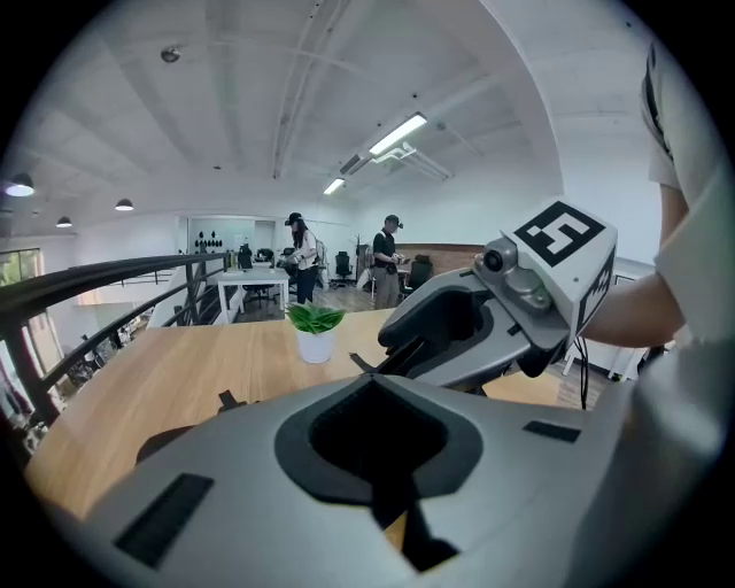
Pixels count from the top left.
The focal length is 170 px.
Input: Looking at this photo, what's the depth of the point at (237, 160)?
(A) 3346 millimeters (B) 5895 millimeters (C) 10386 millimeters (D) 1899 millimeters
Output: A
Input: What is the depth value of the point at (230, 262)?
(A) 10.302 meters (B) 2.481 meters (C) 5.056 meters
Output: B
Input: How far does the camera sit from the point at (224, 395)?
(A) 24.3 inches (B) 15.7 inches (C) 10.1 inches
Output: C
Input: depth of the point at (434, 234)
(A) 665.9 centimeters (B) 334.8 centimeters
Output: B
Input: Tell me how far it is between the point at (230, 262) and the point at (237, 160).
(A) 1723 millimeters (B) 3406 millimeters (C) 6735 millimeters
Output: B
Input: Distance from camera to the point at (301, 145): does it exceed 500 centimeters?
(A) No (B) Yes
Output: A
